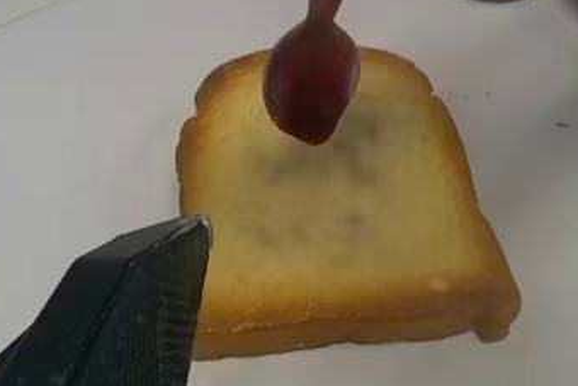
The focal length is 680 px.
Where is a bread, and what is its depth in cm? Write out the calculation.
Location: (356, 240)
Opposite edges: (181, 209), (473, 190)
Apparent size = sqrt((473 - 181)**2 + (209 - 190)**2) = 293 px
True size ~ 9.8 cm
Depth = focal length * true size / apparent size = 680 * 9.8 / 293 = 22.7 cm
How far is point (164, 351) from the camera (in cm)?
8.2
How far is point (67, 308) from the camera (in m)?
0.069
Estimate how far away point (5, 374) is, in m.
0.062
